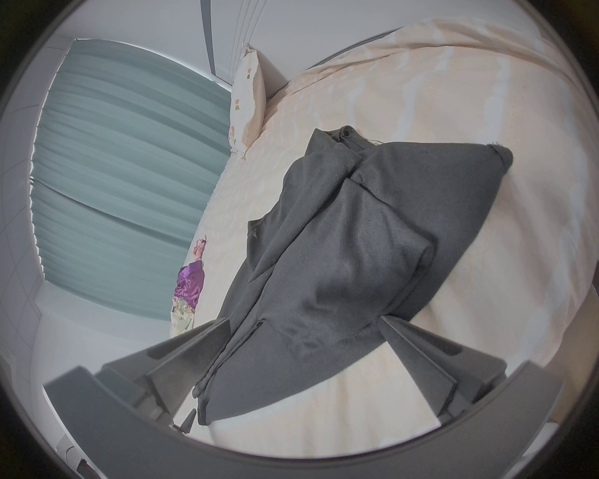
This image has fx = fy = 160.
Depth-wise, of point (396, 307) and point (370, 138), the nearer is point (396, 307).
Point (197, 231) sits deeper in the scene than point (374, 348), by 1096 millimeters.
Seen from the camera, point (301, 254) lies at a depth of 141 millimeters.
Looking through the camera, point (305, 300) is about 124 millimeters away.
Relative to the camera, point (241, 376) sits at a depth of 170 millimeters.
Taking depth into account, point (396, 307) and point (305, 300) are 69 millimeters apart.
